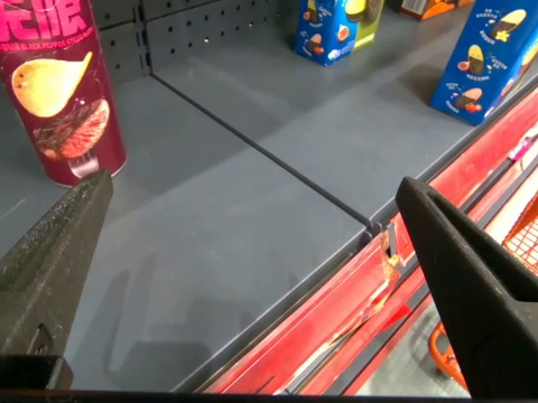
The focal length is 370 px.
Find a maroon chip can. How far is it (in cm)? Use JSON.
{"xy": [39, 33], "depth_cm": 17.5}
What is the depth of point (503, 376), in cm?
7.5
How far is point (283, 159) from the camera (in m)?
0.262
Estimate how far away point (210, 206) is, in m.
0.230
